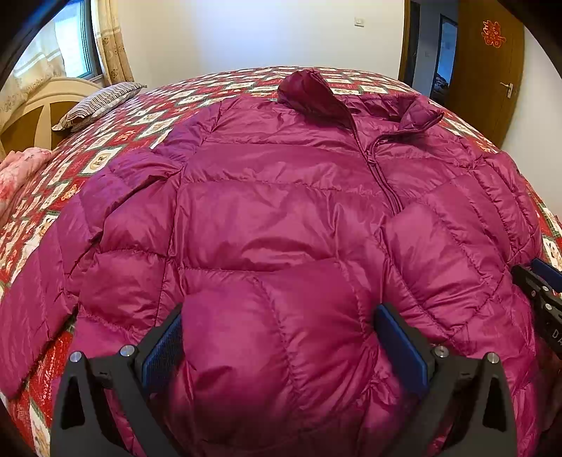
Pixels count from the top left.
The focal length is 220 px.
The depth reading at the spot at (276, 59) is 140.2 centimetres.
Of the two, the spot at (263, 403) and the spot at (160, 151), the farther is the spot at (160, 151).
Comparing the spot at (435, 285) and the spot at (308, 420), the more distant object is the spot at (435, 285).
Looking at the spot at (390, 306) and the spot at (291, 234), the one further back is the spot at (291, 234).
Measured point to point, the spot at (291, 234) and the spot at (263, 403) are 8.2 centimetres apart.
